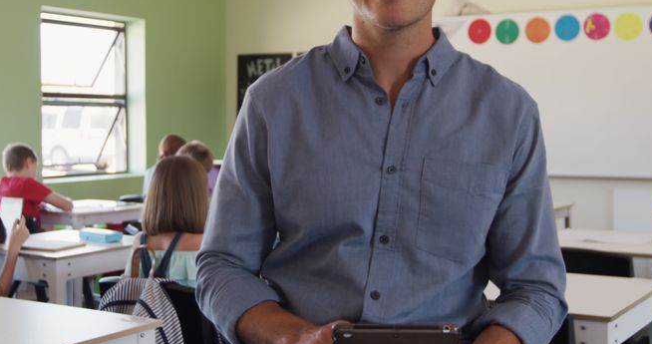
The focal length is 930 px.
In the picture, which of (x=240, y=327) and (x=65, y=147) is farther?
(x=65, y=147)

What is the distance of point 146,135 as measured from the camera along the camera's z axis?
25.6ft

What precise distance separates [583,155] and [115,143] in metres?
3.85

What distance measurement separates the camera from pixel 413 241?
1494 mm

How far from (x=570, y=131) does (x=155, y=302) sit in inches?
190

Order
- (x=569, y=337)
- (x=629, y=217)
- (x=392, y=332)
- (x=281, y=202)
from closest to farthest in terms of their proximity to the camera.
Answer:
(x=392, y=332) → (x=281, y=202) → (x=569, y=337) → (x=629, y=217)

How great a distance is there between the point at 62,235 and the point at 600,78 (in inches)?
164

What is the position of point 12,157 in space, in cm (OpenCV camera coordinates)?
(-187, -9, 555)

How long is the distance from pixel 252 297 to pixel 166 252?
192 centimetres

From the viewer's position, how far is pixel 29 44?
6691 mm

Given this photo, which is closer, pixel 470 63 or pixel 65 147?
pixel 470 63

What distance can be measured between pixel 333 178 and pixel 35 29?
5.75 metres

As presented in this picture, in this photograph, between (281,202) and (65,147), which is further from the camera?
(65,147)

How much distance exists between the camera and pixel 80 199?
7.18 meters

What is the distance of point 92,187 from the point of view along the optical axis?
290 inches

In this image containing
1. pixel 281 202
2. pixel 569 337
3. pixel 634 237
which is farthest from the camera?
pixel 634 237

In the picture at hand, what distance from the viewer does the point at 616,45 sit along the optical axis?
22.3 ft

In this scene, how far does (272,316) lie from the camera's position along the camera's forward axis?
148 centimetres

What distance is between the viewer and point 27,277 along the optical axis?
4.08m

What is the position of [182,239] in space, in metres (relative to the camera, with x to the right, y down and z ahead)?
(-0.52, 0.25, 3.38)

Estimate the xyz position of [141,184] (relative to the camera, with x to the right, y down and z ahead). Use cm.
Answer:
(-157, 11, 789)

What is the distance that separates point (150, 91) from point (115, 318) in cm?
541

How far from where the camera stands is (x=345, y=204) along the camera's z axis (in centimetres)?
150
